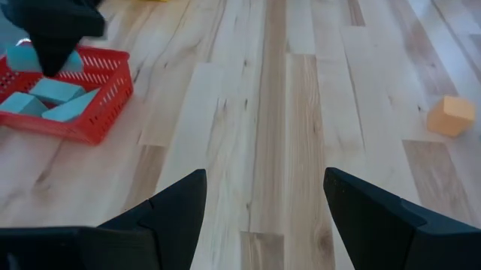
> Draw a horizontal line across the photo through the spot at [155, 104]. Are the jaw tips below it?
Yes.
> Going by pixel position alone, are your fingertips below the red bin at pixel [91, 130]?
Yes.
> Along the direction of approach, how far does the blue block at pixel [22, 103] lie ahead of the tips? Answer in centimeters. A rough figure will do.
17
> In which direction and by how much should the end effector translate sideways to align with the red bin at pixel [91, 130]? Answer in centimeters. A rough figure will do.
left by 17
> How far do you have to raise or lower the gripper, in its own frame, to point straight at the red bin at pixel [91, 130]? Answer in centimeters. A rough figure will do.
down by 3
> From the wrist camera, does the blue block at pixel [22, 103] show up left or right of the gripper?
left
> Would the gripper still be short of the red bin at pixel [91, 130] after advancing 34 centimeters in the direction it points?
No.
